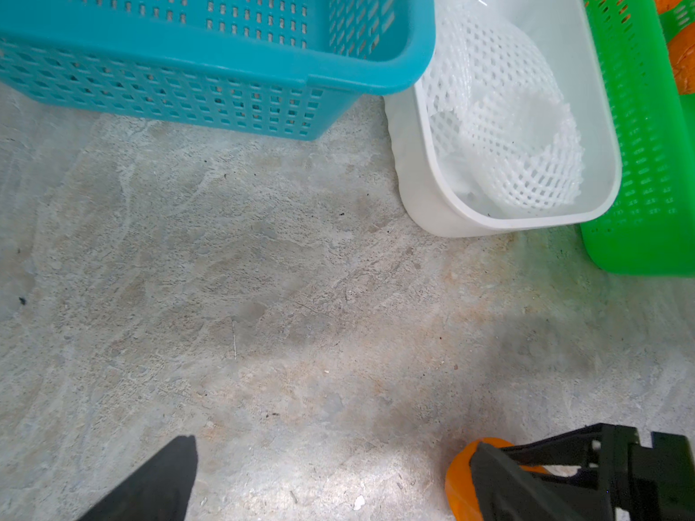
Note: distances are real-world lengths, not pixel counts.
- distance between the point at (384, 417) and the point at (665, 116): 0.268 meters
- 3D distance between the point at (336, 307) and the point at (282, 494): 0.118 meters
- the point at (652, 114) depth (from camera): 0.219 meters
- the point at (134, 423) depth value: 0.169 meters
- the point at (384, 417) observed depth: 0.211 meters
